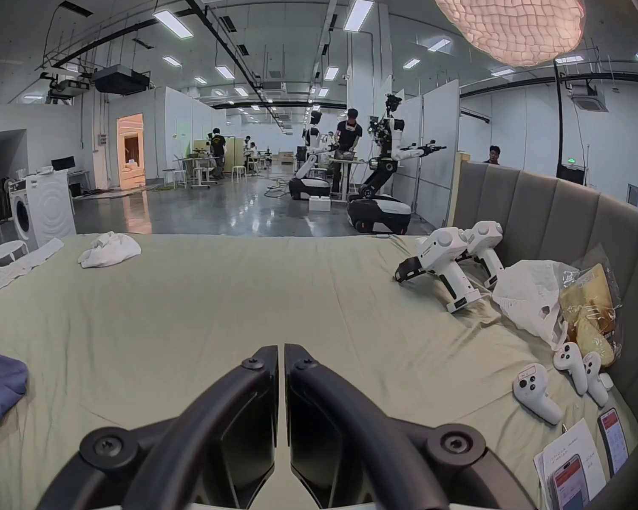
Operator: Guess how far the surface at (x=245, y=60) is from the lens. Give it in meters.
Robot: 5.63 metres
Operator: How far is the surface at (x=351, y=80) from me, looking through this camera? Give it in meters.
Robot: 4.76 metres
Operator: Find the distance between the surface at (x=441, y=62) and the camera. Give it in meters.
Robot: 5.34 metres
Operator: What's the spatial distance between the surface at (x=351, y=80) and the surface at (x=207, y=421)? Give it in meters.
Robot: 6.36 metres
Operator: How far apart, point to point, are the surface at (x=245, y=60) and the surface at (x=171, y=265)? Give it in meters.
Robot: 8.03 metres
Operator: Depth estimate for the surface at (x=125, y=268), please. Give it in meters.
Robot: 0.59 metres
Operator: the depth at the surface at (x=171, y=265)? Give it in meters.
Robot: 0.64 metres
Operator: Estimate the true distance between the surface at (x=125, y=268) and the surface at (x=372, y=49). Give it in meters.
Robot: 6.58 metres
